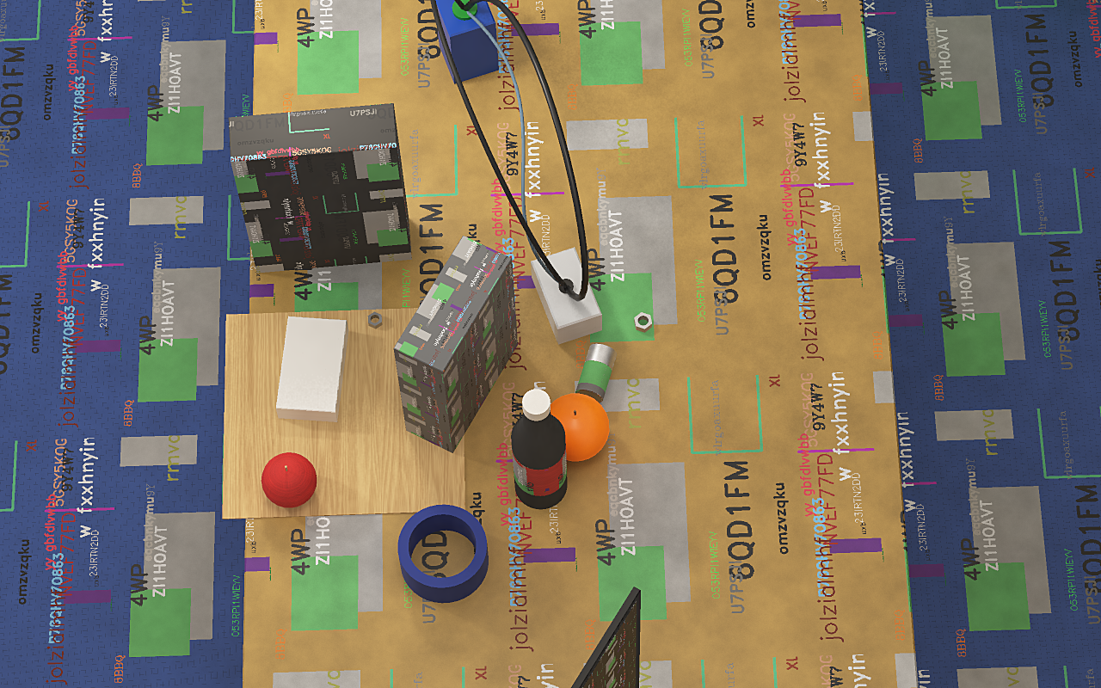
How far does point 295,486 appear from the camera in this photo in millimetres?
3463

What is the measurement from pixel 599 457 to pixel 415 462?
21.2cm

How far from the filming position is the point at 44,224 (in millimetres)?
4661

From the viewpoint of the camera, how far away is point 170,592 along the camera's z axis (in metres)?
4.401

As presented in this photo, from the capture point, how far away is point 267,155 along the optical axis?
3396 millimetres

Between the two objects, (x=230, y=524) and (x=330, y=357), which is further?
(x=230, y=524)

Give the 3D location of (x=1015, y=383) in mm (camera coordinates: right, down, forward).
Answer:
(681, 59, 4515)

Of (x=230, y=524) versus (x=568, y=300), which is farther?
(x=230, y=524)

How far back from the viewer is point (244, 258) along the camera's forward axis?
15.187ft

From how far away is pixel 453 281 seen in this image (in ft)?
11.087

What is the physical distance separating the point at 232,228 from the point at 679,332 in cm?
123.9

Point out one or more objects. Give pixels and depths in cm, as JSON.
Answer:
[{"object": "battery", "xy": [596, 371], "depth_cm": 354.1}]

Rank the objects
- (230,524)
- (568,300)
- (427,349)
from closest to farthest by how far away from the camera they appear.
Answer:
(427,349)
(568,300)
(230,524)

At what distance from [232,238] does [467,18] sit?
1.089m

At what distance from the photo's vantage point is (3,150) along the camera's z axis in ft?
15.477

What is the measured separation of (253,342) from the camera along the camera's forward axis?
3600 mm

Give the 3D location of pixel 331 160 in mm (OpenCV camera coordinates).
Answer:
(-242, -203, 3411)

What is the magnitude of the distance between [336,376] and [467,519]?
24.2cm
